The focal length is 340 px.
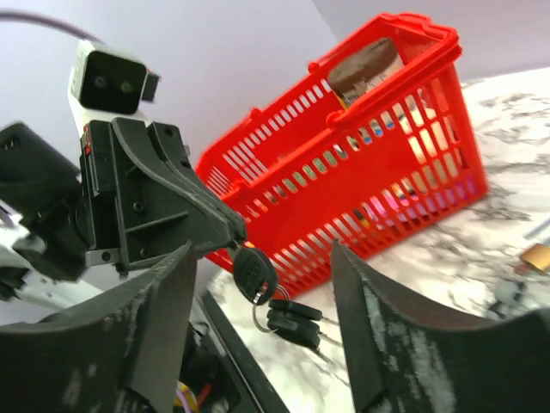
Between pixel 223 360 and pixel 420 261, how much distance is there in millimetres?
377

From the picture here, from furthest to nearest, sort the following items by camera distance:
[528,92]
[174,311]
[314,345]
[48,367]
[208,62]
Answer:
[208,62] > [528,92] > [314,345] > [174,311] > [48,367]

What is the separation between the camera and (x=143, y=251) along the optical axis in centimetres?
21.1

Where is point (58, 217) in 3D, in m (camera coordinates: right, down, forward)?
(-0.181, 0.007, 0.277)

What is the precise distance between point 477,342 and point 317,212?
426 mm

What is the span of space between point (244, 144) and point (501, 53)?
52.5 cm

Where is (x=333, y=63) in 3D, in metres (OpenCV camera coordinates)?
(0.104, -0.270, 0.627)

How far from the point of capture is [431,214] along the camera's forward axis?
484 mm

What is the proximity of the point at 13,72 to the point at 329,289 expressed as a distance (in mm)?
706

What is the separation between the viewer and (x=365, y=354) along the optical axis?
93 mm

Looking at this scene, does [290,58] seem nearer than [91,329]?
No

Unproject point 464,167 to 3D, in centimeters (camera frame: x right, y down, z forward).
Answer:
(24.7, -5.4, 44.2)

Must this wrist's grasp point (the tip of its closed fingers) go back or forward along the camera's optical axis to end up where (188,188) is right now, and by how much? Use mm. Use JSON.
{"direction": "forward", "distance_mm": 52}

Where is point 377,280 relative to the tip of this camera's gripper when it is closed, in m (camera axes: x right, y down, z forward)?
(0.036, 0.002, -0.048)

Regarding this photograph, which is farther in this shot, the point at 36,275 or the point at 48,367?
the point at 36,275

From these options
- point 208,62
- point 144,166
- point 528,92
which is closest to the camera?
point 144,166

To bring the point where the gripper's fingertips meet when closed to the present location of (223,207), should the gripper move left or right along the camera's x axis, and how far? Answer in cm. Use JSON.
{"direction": "left", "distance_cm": 2.4}

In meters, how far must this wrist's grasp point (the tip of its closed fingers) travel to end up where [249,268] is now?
0.026

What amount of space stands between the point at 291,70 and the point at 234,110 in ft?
0.622

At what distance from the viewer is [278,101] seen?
0.667 m

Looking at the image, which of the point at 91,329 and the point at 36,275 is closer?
the point at 91,329

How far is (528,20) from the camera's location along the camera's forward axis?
560mm

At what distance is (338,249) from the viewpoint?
0.448 ft

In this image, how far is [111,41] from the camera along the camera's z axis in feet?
2.261

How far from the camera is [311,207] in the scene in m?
0.463

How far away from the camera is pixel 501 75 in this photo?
25.83 inches

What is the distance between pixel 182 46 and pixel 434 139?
59.6 cm
